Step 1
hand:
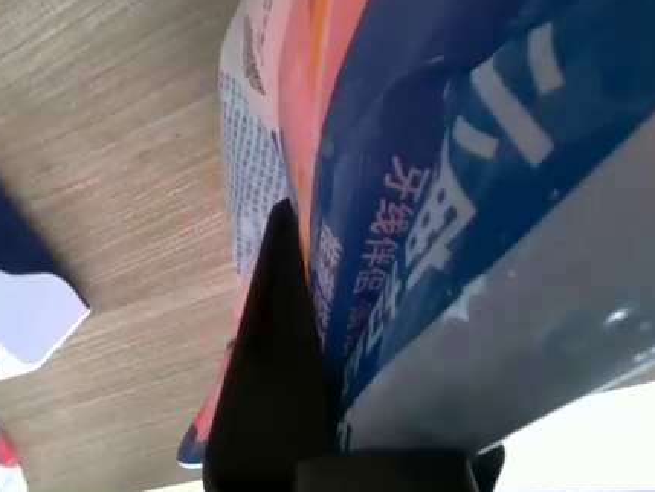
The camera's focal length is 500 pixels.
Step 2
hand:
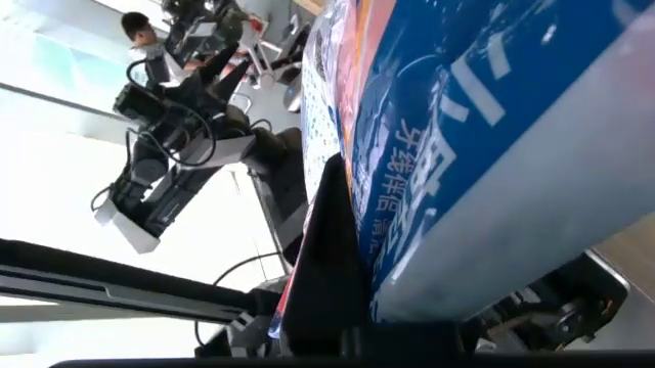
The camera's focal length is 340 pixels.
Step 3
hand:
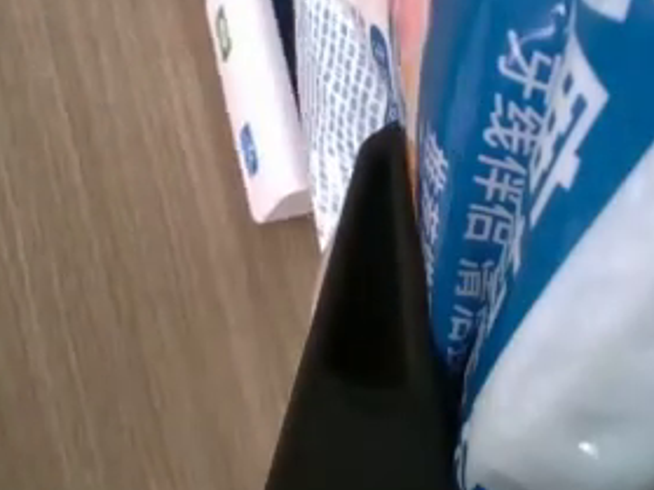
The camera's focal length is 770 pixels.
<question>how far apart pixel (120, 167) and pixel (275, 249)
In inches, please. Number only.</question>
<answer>2.4</answer>
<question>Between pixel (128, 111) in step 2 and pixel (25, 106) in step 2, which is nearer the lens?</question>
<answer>pixel (128, 111) in step 2</answer>
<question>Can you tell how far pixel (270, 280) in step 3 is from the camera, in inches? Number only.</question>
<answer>10.9</answer>
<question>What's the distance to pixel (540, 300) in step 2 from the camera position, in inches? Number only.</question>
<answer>36.2</answer>
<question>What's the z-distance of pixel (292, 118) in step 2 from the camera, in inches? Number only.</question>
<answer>93.4</answer>
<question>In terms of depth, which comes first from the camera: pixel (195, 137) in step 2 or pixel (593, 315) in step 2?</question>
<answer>pixel (195, 137) in step 2</answer>
